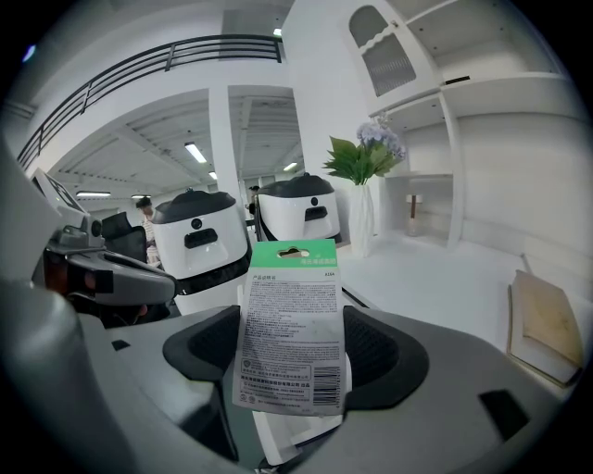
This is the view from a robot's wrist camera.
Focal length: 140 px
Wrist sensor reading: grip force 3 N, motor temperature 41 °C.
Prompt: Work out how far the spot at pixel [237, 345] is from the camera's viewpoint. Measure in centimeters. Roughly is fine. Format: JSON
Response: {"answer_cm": 7}

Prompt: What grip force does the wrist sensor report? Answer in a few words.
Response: 3 N

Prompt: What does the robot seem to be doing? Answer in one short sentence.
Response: It seems to be holding up a retail package with its printed back facing the camera.

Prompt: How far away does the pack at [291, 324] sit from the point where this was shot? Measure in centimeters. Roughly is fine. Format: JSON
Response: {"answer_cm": 8}

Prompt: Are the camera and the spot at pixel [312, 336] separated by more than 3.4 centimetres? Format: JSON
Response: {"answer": true}

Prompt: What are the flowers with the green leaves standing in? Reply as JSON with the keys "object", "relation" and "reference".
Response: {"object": "flowers", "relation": "in", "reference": "white vase"}

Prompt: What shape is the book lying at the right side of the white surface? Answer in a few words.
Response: Flat and rectangular.

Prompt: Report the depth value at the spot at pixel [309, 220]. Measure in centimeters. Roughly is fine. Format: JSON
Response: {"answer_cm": 83}

